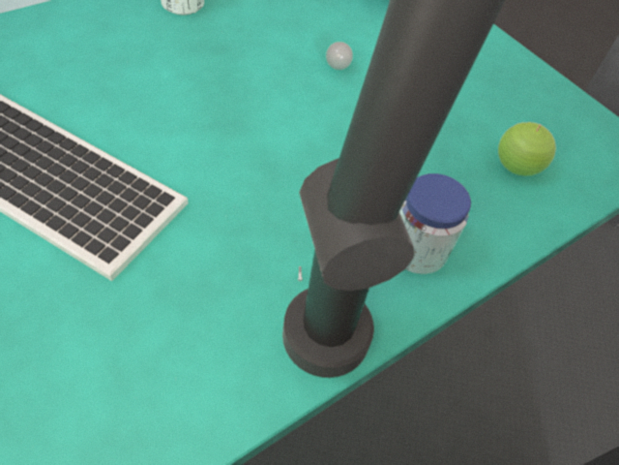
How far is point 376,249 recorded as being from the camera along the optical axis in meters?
0.386

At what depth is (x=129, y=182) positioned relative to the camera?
660mm

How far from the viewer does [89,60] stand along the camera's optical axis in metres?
0.808

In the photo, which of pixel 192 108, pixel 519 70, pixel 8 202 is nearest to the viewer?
pixel 8 202

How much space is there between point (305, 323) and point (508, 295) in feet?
4.442

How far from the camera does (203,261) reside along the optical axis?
62.5 cm

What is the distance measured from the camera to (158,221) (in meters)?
0.634

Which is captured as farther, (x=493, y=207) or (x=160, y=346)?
(x=493, y=207)

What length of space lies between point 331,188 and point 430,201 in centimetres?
21.3

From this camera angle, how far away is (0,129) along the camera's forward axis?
0.696 meters

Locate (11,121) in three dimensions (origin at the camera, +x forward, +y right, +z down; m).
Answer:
(0.701, -0.376, -0.140)

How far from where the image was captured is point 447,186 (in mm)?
587

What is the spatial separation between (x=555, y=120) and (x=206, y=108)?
507 millimetres

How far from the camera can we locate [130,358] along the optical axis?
0.551 metres

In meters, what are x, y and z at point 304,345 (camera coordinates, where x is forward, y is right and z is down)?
(0.538, -0.005, 0.109)

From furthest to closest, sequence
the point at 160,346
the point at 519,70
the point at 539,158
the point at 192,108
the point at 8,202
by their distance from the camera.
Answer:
the point at 519,70
the point at 192,108
the point at 539,158
the point at 8,202
the point at 160,346

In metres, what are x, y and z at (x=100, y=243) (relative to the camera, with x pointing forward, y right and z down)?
(0.607, -0.228, 0.012)

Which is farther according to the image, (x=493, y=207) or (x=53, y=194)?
(x=493, y=207)

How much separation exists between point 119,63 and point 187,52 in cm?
10.0

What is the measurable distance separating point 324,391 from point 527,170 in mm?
390

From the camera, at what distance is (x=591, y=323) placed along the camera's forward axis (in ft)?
5.590

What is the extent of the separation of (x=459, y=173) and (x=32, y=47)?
63.9 cm
